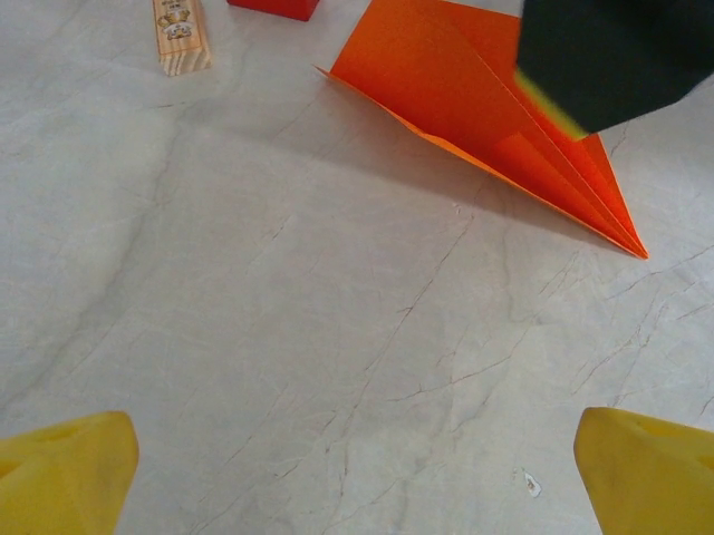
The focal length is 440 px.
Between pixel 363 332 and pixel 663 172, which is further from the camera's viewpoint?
pixel 663 172

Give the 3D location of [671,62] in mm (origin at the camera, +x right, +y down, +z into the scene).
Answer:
(84, -54, 113)

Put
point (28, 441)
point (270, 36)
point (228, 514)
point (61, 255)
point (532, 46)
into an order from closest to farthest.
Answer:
1. point (28, 441)
2. point (532, 46)
3. point (228, 514)
4. point (61, 255)
5. point (270, 36)

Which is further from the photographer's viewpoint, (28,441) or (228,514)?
(228,514)

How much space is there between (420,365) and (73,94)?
0.878 ft

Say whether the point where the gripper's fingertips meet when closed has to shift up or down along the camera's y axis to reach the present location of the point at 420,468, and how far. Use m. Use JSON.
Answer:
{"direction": "down", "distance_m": 0.052}

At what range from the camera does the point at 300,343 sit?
211mm

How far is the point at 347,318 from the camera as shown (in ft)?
0.705

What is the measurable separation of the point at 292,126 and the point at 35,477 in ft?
0.733

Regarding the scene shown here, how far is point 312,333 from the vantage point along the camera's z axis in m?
0.213

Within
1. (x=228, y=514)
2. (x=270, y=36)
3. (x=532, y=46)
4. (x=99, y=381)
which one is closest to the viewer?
(x=532, y=46)

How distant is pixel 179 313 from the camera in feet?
0.720

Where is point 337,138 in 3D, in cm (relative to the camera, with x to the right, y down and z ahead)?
(-0.8, -7.5, 25.2)

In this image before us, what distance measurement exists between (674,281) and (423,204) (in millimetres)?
130

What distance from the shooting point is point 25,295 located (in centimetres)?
22.6

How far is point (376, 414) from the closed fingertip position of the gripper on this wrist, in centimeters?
11.1

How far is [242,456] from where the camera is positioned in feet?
0.639

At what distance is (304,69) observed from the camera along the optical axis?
27.2cm

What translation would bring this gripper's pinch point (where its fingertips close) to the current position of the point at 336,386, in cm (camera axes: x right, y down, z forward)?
(-0.7, 1.9, 11.1)

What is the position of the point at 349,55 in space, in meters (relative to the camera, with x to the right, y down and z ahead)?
(-0.001, -0.122, 0.249)

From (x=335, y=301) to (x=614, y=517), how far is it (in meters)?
0.151

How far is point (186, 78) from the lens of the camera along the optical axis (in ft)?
0.896

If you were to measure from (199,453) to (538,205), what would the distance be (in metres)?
0.208

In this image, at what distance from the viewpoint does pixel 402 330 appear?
21.2cm

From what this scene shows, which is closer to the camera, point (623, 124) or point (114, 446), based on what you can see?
point (114, 446)

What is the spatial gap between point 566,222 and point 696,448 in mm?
174

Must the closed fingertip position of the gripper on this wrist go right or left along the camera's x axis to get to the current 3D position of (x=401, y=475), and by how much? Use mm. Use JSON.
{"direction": "right", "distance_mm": 21}
